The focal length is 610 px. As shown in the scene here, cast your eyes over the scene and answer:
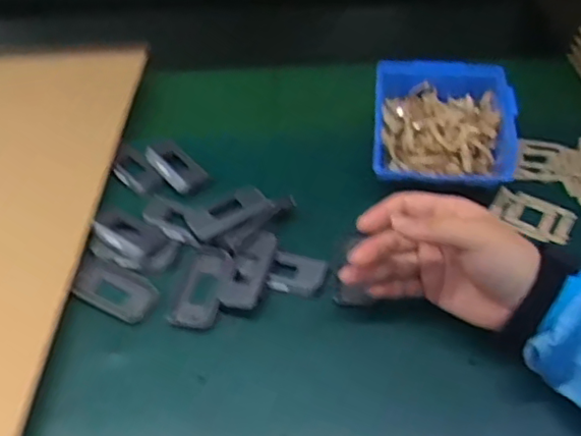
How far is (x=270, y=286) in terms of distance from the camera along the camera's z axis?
1.633 feet

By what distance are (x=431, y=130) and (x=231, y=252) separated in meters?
0.213

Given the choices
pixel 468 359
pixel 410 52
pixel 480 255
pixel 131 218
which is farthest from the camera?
pixel 410 52

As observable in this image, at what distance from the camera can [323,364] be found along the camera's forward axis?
18.43 inches

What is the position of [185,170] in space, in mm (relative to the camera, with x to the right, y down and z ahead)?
(-101, -46, 584)

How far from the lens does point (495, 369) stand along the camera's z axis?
0.446m

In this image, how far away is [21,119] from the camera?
0.666 meters

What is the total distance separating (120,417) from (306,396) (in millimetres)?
137

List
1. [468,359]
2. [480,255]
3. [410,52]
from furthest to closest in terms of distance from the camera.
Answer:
[410,52]
[468,359]
[480,255]

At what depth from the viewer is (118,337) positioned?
481mm

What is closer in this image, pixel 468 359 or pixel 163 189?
pixel 468 359

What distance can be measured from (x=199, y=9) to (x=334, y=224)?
1.532ft

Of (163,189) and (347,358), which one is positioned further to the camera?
(163,189)

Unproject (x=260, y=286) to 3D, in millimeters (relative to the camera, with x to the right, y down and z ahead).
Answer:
(-24, 55, 489)

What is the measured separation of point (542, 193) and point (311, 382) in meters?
0.277

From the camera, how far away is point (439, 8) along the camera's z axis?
0.800m

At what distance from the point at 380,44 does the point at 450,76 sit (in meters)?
0.278

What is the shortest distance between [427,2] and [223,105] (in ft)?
0.999

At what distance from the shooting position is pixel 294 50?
0.863 m

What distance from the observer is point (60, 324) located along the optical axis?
1.607 ft

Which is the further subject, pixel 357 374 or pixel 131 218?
pixel 131 218

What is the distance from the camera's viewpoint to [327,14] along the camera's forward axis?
830mm

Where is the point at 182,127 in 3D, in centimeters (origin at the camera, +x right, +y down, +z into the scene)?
(-13.3, -11.1, 74.7)
